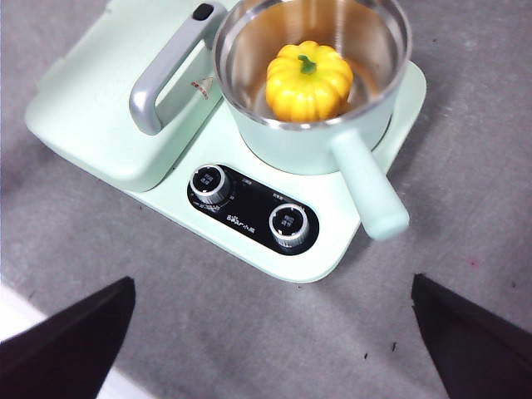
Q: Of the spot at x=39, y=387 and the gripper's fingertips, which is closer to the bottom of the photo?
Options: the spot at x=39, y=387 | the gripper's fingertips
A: the spot at x=39, y=387
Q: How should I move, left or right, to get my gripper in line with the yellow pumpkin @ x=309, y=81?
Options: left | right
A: right
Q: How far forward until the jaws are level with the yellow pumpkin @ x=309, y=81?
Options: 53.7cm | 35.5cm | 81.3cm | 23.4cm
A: 23.4cm
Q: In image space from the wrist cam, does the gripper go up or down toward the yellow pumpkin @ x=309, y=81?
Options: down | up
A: up
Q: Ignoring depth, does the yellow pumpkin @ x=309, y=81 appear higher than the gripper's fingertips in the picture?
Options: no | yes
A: yes
